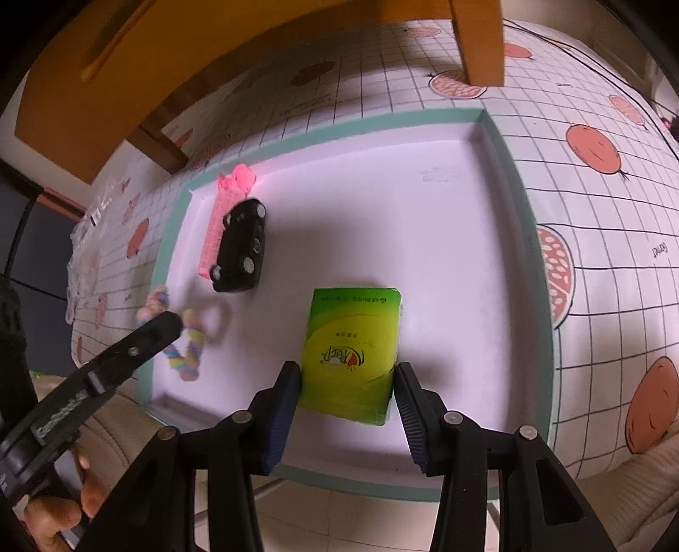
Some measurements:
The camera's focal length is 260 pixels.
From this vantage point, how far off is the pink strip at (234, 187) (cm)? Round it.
20cm
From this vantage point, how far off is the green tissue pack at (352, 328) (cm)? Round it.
12cm
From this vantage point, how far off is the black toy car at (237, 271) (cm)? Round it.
16cm
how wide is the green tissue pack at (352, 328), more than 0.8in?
yes
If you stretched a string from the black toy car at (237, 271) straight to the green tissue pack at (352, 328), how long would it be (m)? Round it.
0.09m
